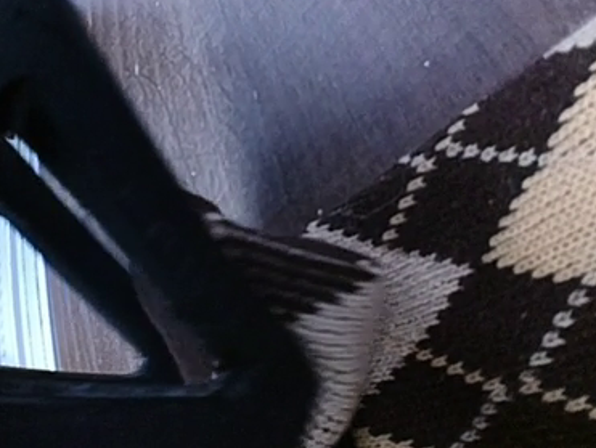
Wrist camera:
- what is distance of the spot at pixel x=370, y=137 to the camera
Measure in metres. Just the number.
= 0.100
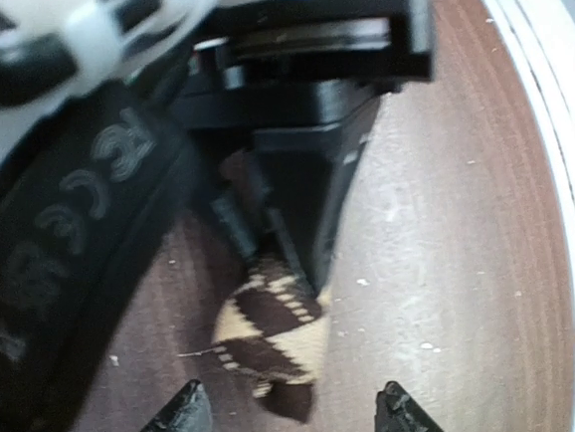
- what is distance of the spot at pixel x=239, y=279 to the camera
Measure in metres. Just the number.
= 0.156
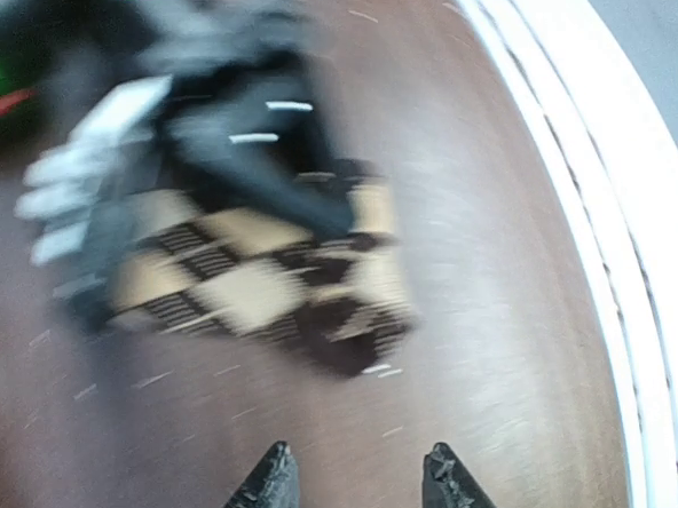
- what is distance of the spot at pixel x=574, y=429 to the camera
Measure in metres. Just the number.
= 0.162
